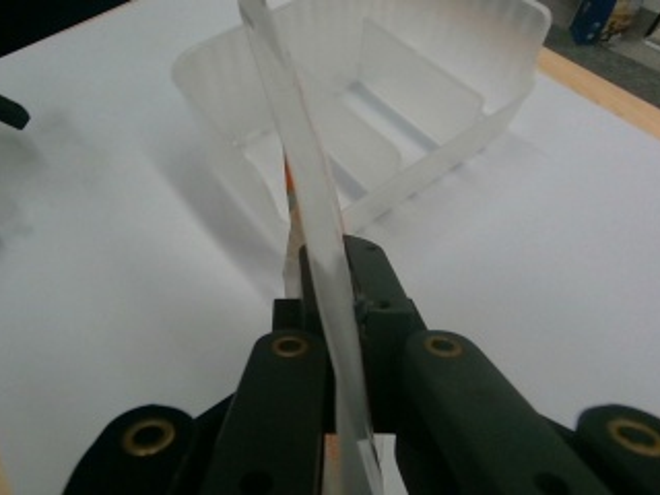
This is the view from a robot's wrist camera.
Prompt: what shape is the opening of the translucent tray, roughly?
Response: roughly rectangular, rounded corners

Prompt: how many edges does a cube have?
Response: 12 edges

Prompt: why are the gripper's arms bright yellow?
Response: They aren't yellow, the gripper's arms are black or very dark.

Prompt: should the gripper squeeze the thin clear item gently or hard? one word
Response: Gently

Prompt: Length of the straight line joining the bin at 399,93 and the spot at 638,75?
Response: 1.367 m

